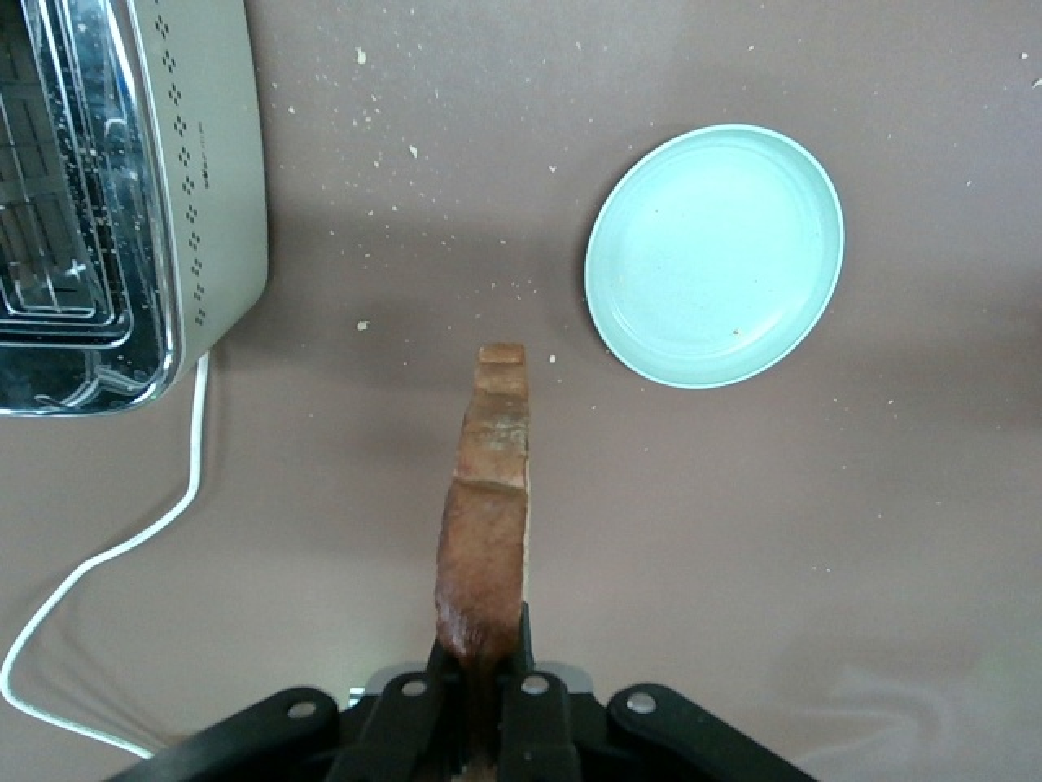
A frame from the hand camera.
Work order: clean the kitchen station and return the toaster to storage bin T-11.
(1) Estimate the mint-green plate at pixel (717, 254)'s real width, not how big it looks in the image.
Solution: 7.9 inches
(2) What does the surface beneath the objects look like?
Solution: It is a plain brownish surface scattered with small pale crumbs.
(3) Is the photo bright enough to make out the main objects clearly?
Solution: Yes, the lighting is bright enough to see the main objects clearly.
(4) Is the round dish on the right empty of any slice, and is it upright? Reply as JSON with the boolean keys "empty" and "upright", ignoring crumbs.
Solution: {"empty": true, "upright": true}
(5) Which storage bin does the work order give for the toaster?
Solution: The work order gives storage bin T-11.
